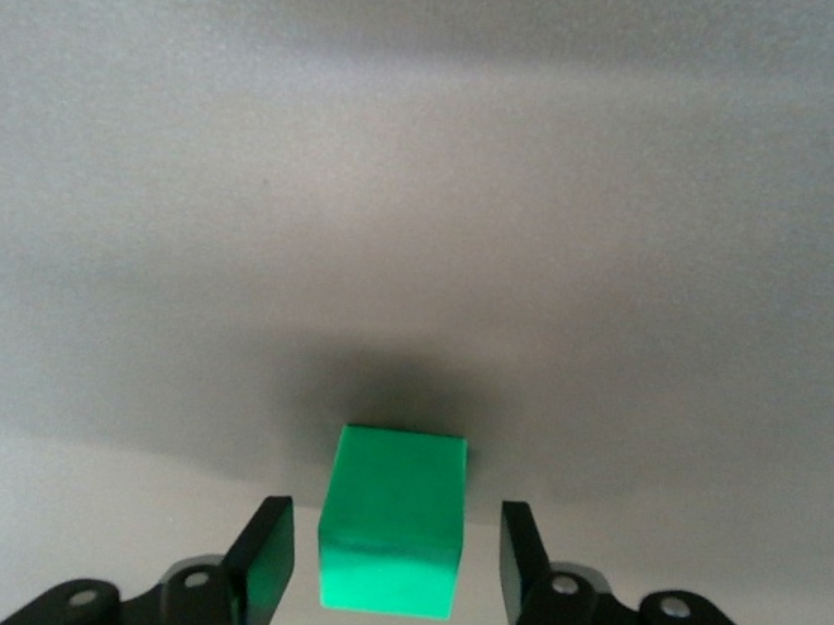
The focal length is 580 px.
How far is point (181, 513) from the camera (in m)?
0.194
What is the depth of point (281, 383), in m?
0.155
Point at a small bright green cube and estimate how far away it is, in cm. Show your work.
Location: (391, 522)
Edge pixels: (383, 611), (401, 432)
Size in pixels = √((401 − 383)² + (611 − 432)²) = 180 px
Physical size ≈ 4.6 cm
Depth = focal length × physical size ÷ size in pixels = 580 × 4.6 ÷ 180 = 14.8 cm
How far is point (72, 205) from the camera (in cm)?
12.8
